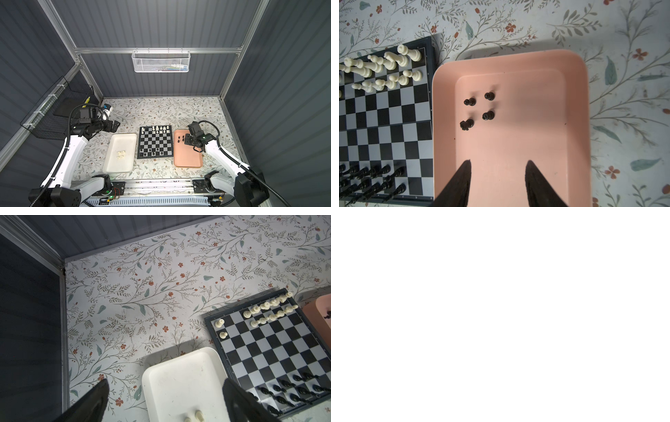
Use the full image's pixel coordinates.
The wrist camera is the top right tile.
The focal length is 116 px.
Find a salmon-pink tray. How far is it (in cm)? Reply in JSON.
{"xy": [518, 143], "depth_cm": 16.9}
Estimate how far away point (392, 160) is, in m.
0.20
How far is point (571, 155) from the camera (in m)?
0.15
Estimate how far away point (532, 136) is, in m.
0.17
